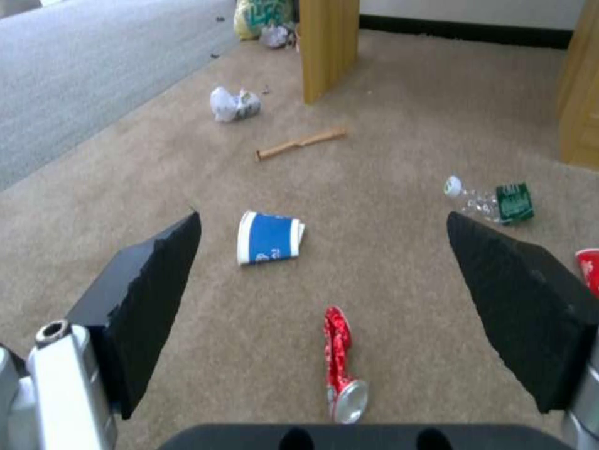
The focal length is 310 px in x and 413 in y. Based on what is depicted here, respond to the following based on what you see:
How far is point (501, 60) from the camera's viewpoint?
1.042 meters

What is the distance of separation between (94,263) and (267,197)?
0.366 m

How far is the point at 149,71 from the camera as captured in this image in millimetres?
1290

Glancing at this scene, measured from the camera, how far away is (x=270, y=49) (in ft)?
4.321

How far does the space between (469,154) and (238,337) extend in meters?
0.613

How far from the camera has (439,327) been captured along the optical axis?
17.94 inches

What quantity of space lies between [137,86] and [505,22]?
1426 mm

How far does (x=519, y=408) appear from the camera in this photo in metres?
0.380

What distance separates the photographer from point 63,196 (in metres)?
0.762

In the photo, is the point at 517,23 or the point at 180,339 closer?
the point at 180,339

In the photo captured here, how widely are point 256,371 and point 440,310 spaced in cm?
29.4

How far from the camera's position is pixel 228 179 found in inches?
29.29

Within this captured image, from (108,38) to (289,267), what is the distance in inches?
69.63

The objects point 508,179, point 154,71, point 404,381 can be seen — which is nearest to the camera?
point 404,381

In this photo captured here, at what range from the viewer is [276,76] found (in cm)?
112.0

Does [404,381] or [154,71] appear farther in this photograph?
[154,71]

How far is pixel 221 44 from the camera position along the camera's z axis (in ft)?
4.708

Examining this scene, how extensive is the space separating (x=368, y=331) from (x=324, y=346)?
70 mm

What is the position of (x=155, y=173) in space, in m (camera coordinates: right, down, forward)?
(-0.378, -0.102, 0.789)

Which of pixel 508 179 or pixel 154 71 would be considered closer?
pixel 508 179

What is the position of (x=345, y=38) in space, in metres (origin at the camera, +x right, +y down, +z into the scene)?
(0.161, -0.497, 1.064)

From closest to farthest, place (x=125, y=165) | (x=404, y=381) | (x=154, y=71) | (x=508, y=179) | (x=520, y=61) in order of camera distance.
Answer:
(x=404, y=381) < (x=508, y=179) < (x=125, y=165) < (x=520, y=61) < (x=154, y=71)

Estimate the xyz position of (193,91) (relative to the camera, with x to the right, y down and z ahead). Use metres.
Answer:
(-0.391, -0.368, 1.106)
